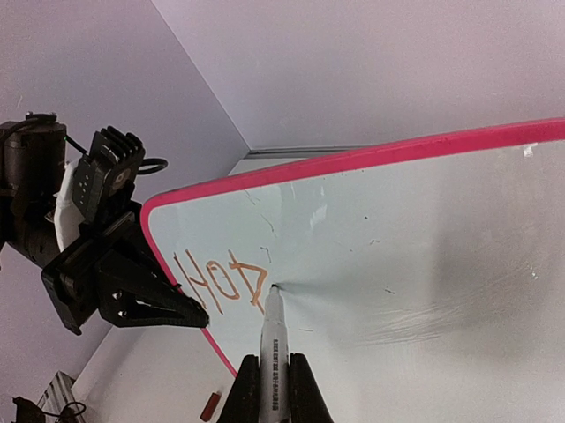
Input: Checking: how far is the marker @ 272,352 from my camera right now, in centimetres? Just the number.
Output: 9.3
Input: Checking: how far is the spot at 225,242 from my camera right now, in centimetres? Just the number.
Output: 14.5
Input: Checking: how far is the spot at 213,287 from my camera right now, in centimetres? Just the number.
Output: 16.8
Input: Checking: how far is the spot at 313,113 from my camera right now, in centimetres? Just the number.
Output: 62.7
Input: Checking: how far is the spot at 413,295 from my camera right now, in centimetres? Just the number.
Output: 11.6
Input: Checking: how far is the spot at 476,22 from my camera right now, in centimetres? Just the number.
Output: 30.6
